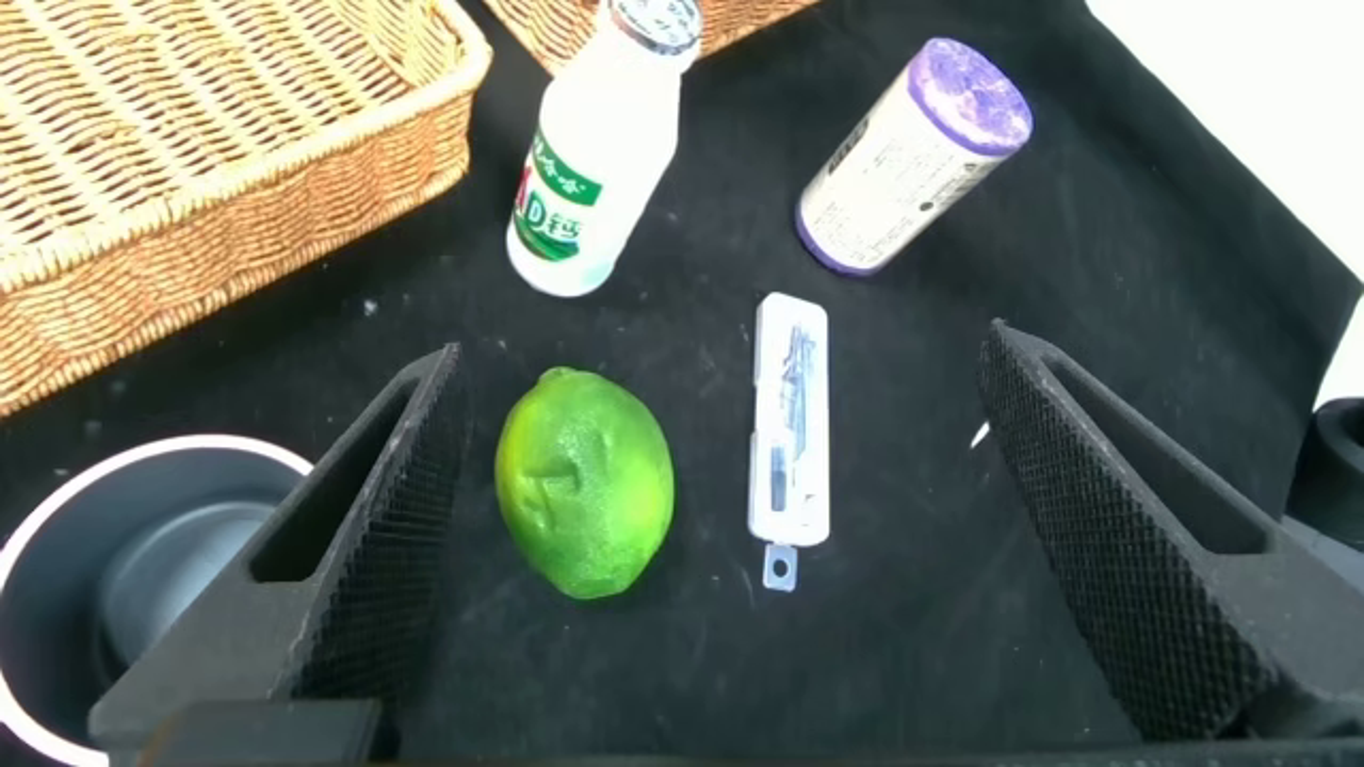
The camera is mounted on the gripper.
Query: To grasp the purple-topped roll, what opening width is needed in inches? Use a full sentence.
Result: To fit around the purple-topped roll, the fingers should spread 2.3 inches.
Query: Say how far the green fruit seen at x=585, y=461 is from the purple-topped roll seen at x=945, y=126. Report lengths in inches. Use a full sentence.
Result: Measured point to point, the green fruit seen at x=585, y=461 and the purple-topped roll seen at x=945, y=126 are 8.6 inches apart.
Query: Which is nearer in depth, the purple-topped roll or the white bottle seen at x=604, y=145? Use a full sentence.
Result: Of the purple-topped roll and the white bottle seen at x=604, y=145, the camera is closer to the white bottle.
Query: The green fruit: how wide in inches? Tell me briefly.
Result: The estimated width of the green fruit is 2.8 inches.
